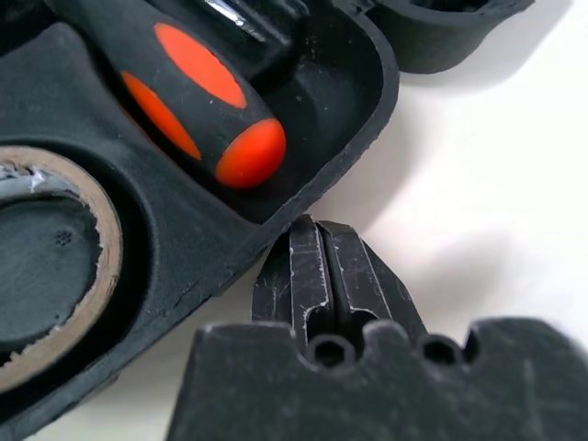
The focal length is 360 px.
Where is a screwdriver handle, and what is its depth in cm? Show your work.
Position in the image: (197, 101)
Endpoints: (141, 108), (207, 46)
Apparent size = sqrt((207 - 141)^2 + (108 - 46)^2) = 91 px
True size: about 2.5 cm
Distance = focal length * true size / apparent size = 360 * 2.5 / 91 = 9.9 cm
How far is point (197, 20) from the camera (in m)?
0.115
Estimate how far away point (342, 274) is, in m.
0.070
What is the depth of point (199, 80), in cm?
9.6
